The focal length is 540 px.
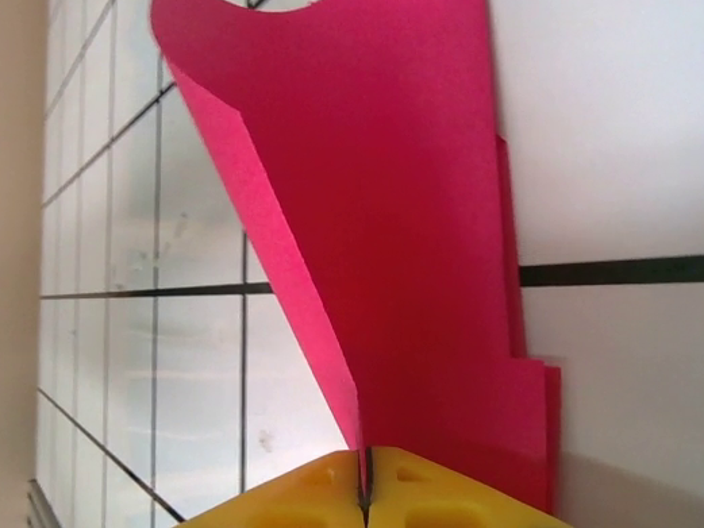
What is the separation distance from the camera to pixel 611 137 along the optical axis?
8.6 centimetres

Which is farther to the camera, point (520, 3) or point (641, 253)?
point (520, 3)

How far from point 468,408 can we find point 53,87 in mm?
617

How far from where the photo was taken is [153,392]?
0.265 meters

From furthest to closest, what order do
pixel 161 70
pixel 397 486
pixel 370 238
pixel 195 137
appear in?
pixel 161 70
pixel 195 137
pixel 370 238
pixel 397 486

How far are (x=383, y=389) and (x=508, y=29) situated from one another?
0.076 meters

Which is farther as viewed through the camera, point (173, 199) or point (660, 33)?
point (173, 199)

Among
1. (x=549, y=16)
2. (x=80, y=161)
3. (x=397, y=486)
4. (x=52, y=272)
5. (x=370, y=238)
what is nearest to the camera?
(x=397, y=486)

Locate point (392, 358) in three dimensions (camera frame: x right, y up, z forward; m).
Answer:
(0.008, -0.020, 0.112)

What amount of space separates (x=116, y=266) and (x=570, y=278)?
0.303 m

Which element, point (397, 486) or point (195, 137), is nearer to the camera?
point (397, 486)

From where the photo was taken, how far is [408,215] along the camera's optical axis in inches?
4.50

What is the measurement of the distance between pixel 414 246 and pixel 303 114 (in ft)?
0.157

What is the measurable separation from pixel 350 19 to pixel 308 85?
0.019m

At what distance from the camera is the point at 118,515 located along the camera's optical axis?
309 millimetres

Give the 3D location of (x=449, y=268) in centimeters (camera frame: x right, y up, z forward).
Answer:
(1.9, -0.1, 10.7)

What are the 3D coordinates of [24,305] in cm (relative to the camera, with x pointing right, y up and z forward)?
(-37.9, -4.9, 61.4)

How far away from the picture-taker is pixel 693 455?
0.074 meters

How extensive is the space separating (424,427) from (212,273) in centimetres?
13.1

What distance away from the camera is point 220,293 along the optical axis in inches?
8.05

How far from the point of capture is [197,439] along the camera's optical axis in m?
0.217

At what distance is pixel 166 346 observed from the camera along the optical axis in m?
0.251

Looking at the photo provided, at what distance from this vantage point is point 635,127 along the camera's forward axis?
8.3cm
